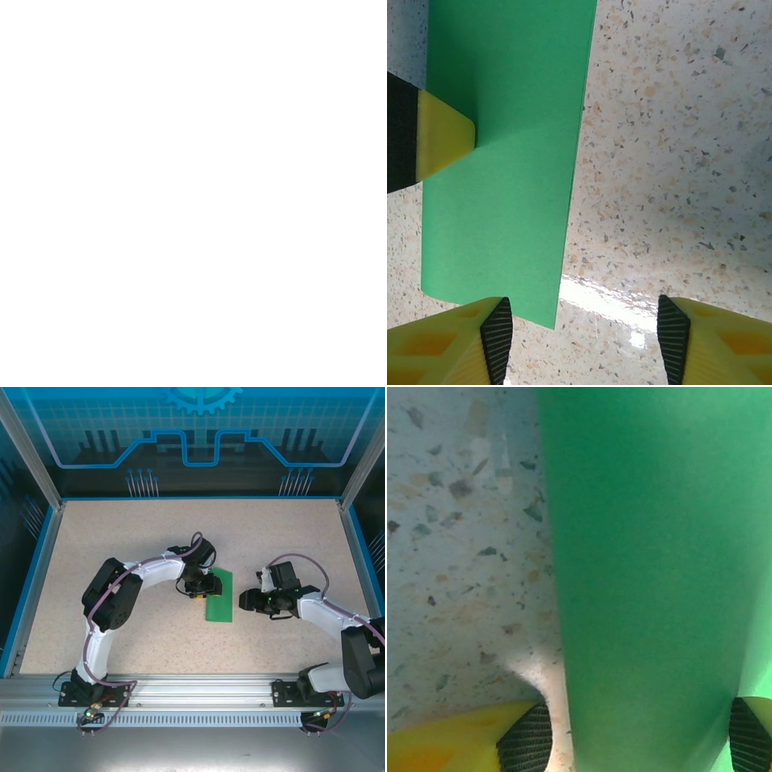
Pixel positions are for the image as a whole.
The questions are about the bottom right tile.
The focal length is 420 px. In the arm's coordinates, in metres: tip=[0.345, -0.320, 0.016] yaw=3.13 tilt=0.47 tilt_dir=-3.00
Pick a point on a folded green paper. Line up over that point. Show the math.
Folded green paper: at (703, 496)
Going straight down, the gripper lands at: (630, 709)
Error right in the image ~ 0.016 m
Error up in the image ~ 0.047 m
Image right, in the arm's axes = (cos(yaw), sin(yaw)) = (cos(3.13), sin(3.13)) = (-1.000, 0.012)
Image up, in the arm's axes = (-sin(yaw), cos(yaw)) = (-0.012, -1.000)
Move = error right * image right + error up * image up = 0.016 * (-1.000, 0.012) + 0.047 * (-0.012, -1.000) = (-0.017, -0.047) m
Target = tip + move = (0.345, -0.320) + (-0.017, -0.047) = (0.328, -0.367) m
Distance to move = sqrt((-0.017)**2 + (-0.047)**2) = 0.050 m
Lined up before the move (within 0.02 m)? 0.050 >= 0.02, so no
